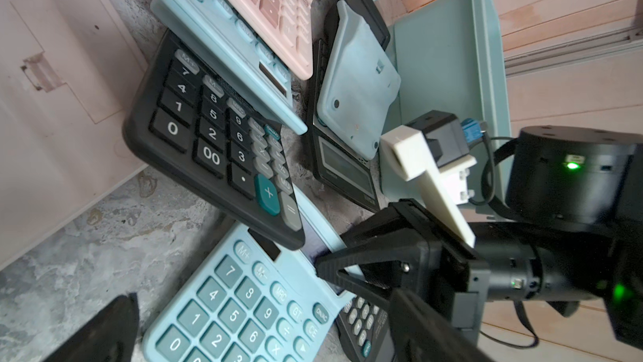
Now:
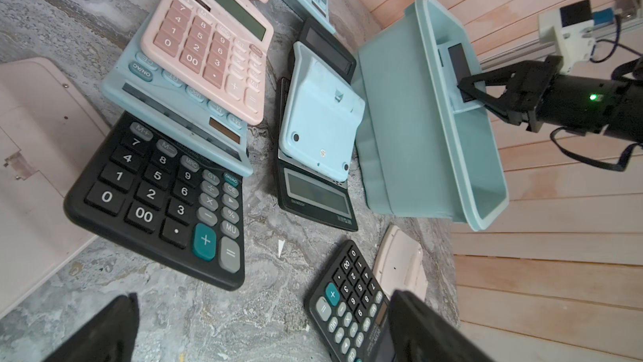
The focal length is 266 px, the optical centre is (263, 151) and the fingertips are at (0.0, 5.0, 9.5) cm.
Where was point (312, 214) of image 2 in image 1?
[344, 188]
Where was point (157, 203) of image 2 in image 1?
[220, 145]
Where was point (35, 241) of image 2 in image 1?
[54, 175]
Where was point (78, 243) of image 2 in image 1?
[108, 184]
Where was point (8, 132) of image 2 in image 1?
[29, 24]
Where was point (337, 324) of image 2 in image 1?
[351, 305]
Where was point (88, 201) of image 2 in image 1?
[155, 130]
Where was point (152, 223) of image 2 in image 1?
[221, 166]
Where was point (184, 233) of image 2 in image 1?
[250, 182]
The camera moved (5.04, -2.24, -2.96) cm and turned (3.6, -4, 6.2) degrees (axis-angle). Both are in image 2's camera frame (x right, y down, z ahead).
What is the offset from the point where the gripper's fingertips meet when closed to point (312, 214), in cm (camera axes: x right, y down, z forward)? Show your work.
Same point in image 1: (344, 188)
Lens distortion: small
With the camera's turn undone = (344, 188) rotated by (-3.6, 4, -6.2) degrees = (370, 196)
Shift in x = 370 - 312 = 58 px
Pixels from centre = 370 - 263 = 107 px
Depth = (focal length · move right - pixels from centre · move ahead) / shift = (266 · 5.04 - 107 · (-2.96)) / 58 = (1340.64 - (-316.72)) / 58 = 1657.36 / 58 = 28.6 cm
Right of the camera ≈ 5.3 cm
Down from the camera ≈ 6.3 cm
From the fingertips = (right, down, depth) - fingertips = (5.3, 6.3, 28.6) - (0.0, 5.0, 9.5) = (5.3, 1.3, 19.1) cm
Would the fingertips close on that exact spot? no
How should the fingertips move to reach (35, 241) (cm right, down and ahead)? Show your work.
Same point in image 1: (54, 175)
Lens distortion: small
With the camera's turn undone = (54, 175) rotated by (-3.6, 4, -6.2) degrees = (85, 211)
Shift in x = 85 - 35 = 50 px
Pixels from centre = 85 - 263 = -178 px
Depth = (focal length · move right - pixels from centre · move ahead) / shift = (266 · 5.04 - (-178) · (-2.96)) / 50 = (1340.64 - 526.88) / 50 = 813.76 / 50 = 16.3 cm
Right of the camera ≈ -14.0 cm
Down from the camera ≈ 5.2 cm
From the fingertips = (right, down, depth) - fingertips = (-14.0, 5.2, 16.3) - (0.0, 5.0, 9.5) = (-14.0, 0.2, 6.8) cm
Would the fingertips close on that exact spot? no
